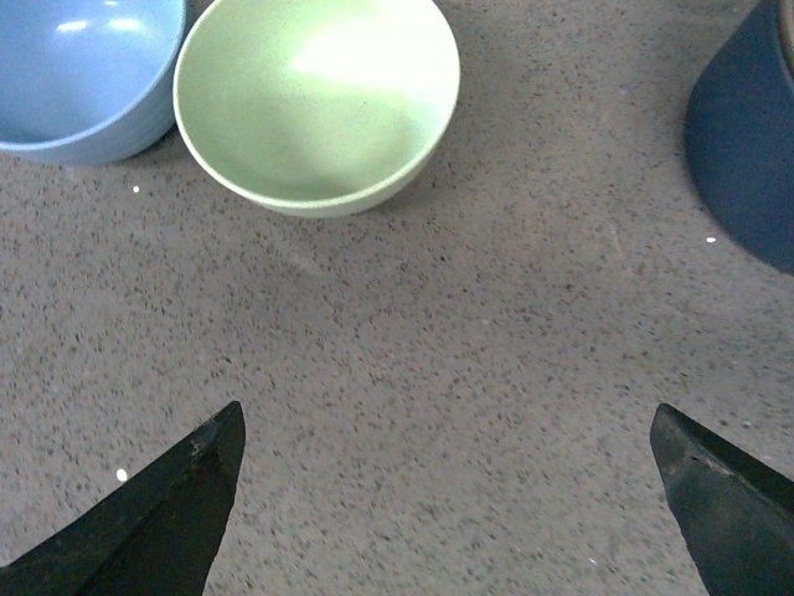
Give me the depth of the dark blue pot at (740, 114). Roughly is fine. Answer: 22 centimeters
Give me the depth of the green bowl at (315, 104). Roughly is fine. Answer: 29 centimeters
Give me the depth of the blue bowl at (87, 65). Roughly is fine. Answer: 30 centimeters
How much should the hand move in the plane normal to the approach direction to point right at the dark blue pot? Roughly is fine. Answer: right: 15 centimeters; up: 3 centimeters
Please state the horizontal and vertical adjustment that aligns the gripper's axis with the green bowl at (315, 104). Roughly is fine. Answer: left: 6 centimeters; up: 3 centimeters
From the end effector's own viewpoint, up or down to point at the blue bowl at (87, 65)? Answer: up
